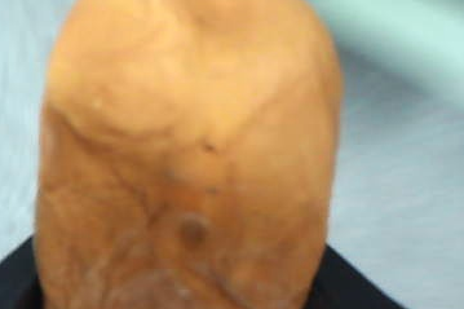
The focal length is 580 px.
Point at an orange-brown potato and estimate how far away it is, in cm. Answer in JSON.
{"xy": [193, 106], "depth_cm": 8.2}
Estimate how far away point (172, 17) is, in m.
0.087
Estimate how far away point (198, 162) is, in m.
0.082
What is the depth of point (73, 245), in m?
0.089
